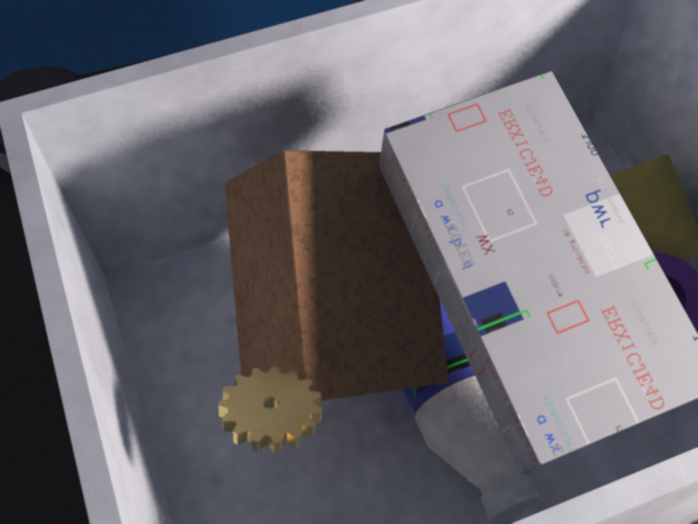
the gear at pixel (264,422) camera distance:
385 millimetres
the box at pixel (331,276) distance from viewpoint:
426 millimetres
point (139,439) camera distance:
474 millimetres
